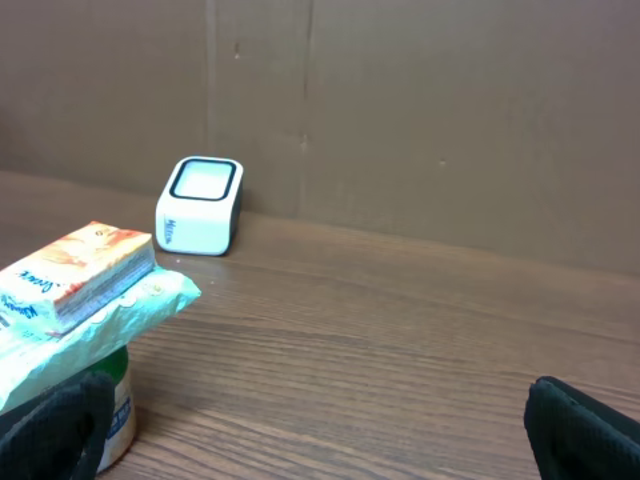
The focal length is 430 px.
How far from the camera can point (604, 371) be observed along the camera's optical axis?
38.8 centimetres

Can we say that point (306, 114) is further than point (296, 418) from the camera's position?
Yes

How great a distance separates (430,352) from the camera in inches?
15.44

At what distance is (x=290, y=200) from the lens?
64.3 cm

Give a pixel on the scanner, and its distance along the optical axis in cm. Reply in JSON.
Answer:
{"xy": [202, 204], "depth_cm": 50.9}

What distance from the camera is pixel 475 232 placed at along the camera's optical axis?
594 millimetres

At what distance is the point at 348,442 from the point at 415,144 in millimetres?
392

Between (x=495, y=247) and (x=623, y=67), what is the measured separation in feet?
0.84

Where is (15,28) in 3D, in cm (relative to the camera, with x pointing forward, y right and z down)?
(64.8, -46.0, -32.0)

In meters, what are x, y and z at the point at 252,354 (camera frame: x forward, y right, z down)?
(0.374, -0.058, 0.098)

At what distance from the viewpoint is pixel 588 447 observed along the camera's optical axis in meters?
0.07

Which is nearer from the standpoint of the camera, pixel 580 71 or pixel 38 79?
pixel 580 71

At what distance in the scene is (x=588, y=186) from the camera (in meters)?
0.54

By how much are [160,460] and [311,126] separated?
443 millimetres

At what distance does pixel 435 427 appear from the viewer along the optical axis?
317 millimetres

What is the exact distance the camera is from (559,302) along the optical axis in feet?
1.61

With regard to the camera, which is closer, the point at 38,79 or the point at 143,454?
the point at 143,454

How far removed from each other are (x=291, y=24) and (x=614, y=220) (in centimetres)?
48.0
